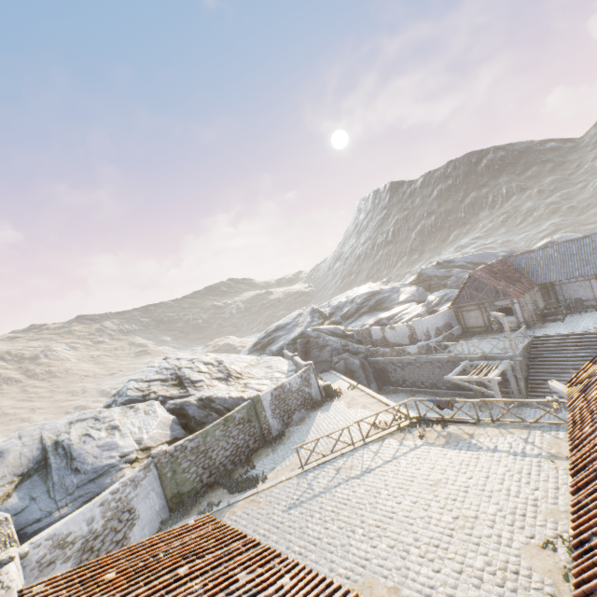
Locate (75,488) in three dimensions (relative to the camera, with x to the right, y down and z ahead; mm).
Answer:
(-10157, 8630, 13570)

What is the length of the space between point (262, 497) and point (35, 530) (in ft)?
29.8

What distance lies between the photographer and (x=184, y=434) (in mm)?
19109

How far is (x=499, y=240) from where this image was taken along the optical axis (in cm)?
7519

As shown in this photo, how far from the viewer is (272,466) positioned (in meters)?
16.4

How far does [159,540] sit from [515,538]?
32.0 ft

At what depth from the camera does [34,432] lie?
17188 mm

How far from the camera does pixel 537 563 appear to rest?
7.70 m

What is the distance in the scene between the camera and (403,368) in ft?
94.6

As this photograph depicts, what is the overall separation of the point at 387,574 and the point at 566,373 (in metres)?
19.8

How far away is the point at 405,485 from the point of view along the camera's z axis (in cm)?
1191

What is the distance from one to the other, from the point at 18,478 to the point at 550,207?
4074 inches

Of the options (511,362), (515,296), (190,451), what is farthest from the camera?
(515,296)

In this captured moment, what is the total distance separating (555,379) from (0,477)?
3265 centimetres

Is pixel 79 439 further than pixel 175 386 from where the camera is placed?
No

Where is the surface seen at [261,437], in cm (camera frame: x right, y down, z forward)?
(-237, 897, 1920)

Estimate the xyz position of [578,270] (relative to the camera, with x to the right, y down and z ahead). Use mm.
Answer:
(24122, -2448, 25688)

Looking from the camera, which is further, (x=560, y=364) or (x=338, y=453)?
(x=560, y=364)

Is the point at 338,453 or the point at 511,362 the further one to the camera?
the point at 511,362

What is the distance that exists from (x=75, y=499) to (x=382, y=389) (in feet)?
83.3

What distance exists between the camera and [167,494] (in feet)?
48.3

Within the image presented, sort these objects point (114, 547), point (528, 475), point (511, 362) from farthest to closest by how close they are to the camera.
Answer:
point (511, 362), point (114, 547), point (528, 475)

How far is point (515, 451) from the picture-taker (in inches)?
468
